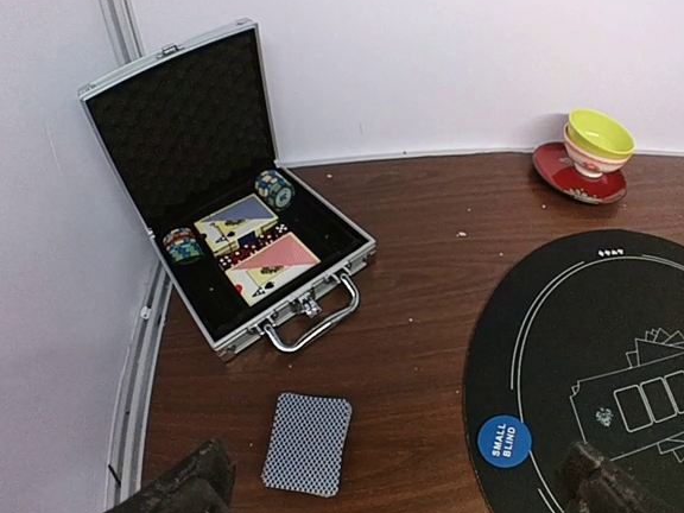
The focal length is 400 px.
In the pointing direction, the distance still to close between the jaws and the metal case at pixel x=299, y=302 is 10.9 inches.
Laterally, the metal case at pixel x=299, y=302 lies away from the gripper tips by 3.7 inches left.
